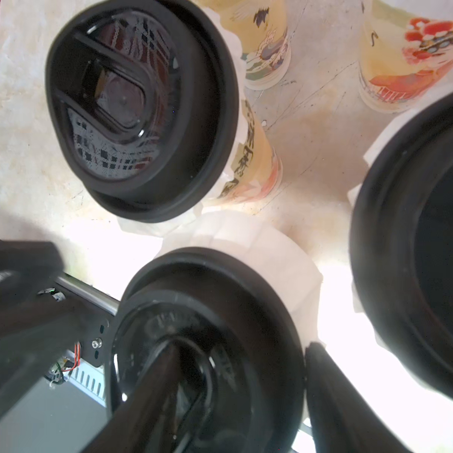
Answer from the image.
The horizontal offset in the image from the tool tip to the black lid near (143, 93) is 1.5 inches to the left.
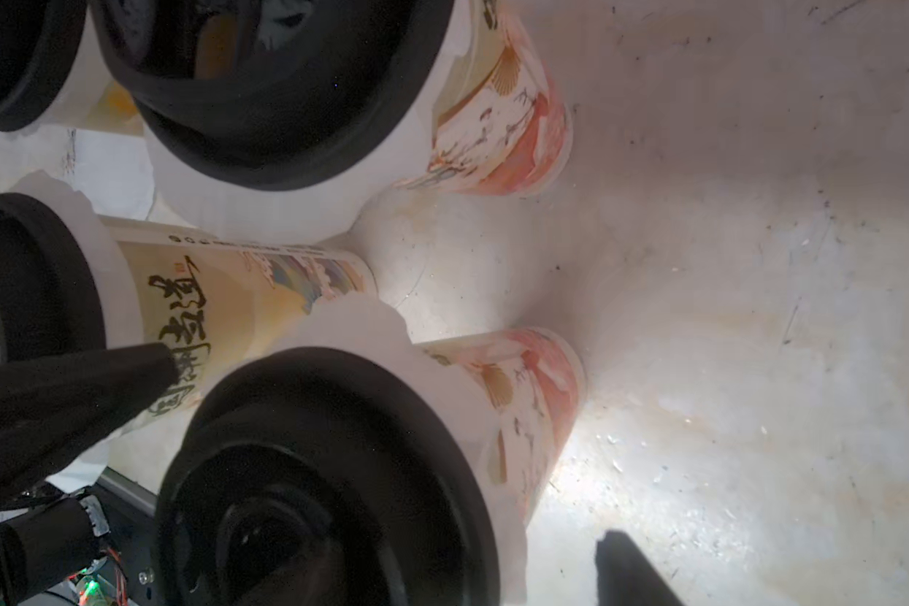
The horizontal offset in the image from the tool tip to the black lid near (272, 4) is 1.5 inches to the left.
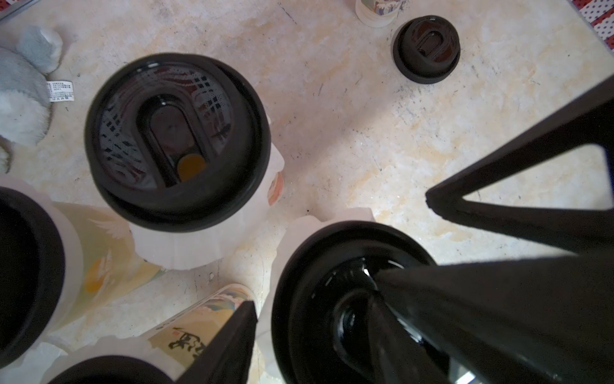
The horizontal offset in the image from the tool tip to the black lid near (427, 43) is 6.2 inches to the right.
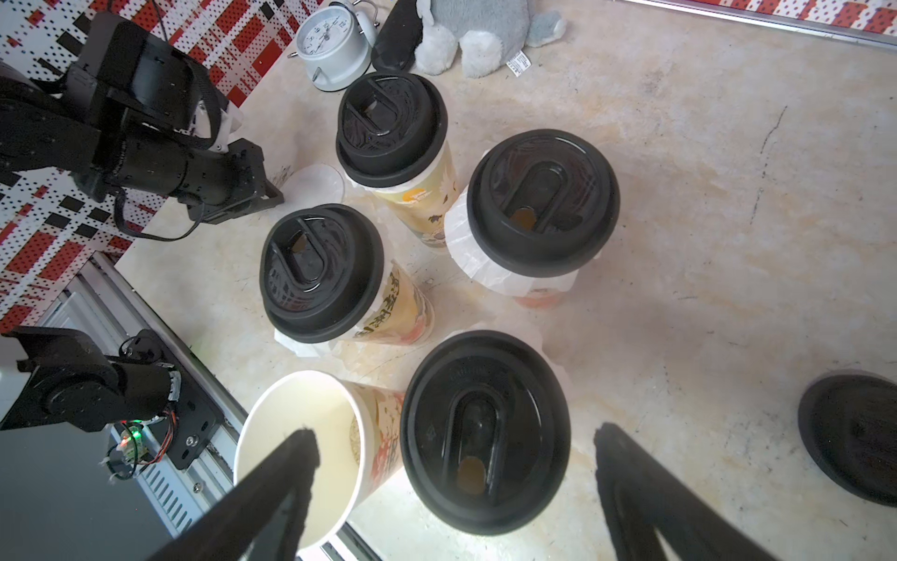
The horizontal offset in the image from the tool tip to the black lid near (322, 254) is 3.3 inches to the left.
